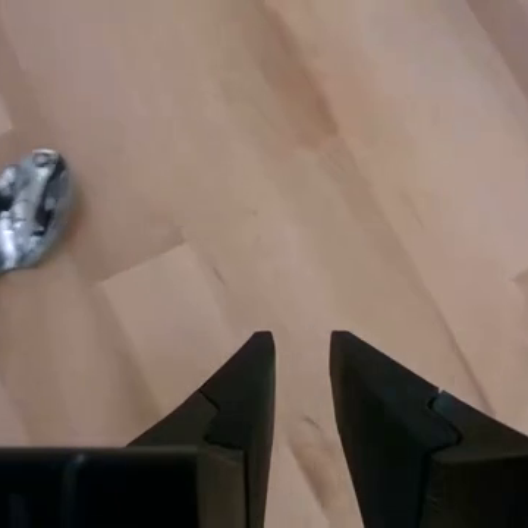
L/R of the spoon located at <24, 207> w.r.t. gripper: left
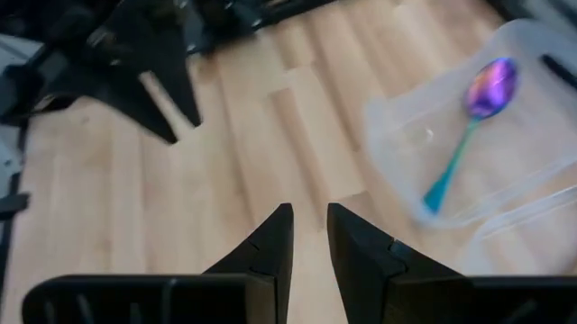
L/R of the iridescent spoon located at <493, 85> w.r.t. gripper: right
